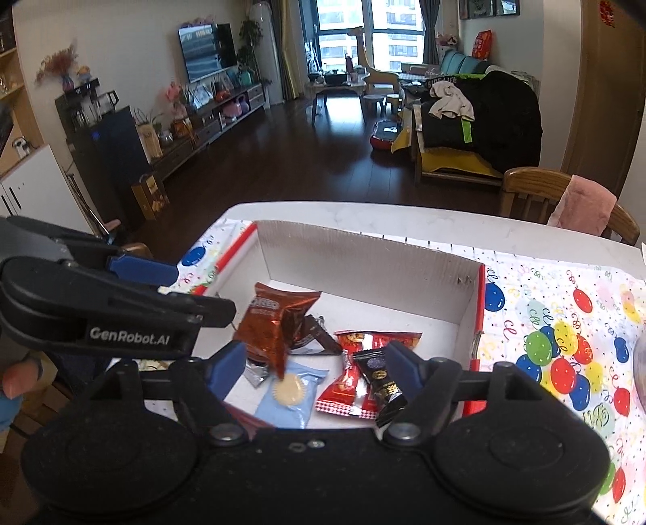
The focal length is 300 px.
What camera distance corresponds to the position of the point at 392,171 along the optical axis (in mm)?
2159

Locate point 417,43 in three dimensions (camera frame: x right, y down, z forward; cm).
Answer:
(149.9, -344.8, 332.3)

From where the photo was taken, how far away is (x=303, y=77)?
4.031m

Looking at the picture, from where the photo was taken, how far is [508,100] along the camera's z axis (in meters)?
1.271

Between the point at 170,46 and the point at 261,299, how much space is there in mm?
3392

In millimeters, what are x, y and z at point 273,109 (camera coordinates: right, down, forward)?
(-622, -2400, 3880)

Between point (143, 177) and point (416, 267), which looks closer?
point (416, 267)

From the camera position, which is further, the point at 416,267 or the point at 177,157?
the point at 177,157

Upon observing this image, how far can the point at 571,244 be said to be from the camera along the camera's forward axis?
41.7cm

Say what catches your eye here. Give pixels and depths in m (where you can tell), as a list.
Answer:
- pale blue packet [288, 397]: 0.294 m
- red packet [355, 371]: 0.288 m
- black packet [381, 377]

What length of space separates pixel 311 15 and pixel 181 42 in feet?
7.766

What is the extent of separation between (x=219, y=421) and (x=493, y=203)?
2.078 m

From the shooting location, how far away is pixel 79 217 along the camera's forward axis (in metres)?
1.462

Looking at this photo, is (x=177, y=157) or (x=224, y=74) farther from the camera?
(x=224, y=74)

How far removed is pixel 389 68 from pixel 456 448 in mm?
4976

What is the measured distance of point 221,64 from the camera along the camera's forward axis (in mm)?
3055

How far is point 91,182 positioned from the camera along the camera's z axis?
1.725 m

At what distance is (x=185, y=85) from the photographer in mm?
2610
